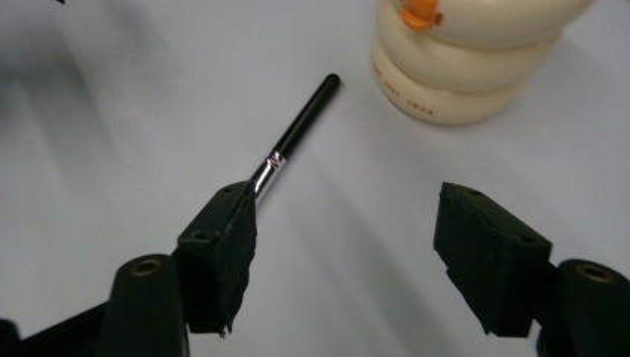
Would the brush at (296, 137) be farther from the viewpoint than the surface at (73, 15)? Return JSON. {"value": false}
Now find how far the brush at (296, 137) is from the surface at (424, 316). In mm, please. Return JSON. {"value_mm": 131}
I need to know: is the surface at (424, 316) nearer the camera than the surface at (447, 124) is? Return JSON. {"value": true}
distance camera the surface at (382, 220)
In mm, please. Return JSON. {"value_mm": 196}
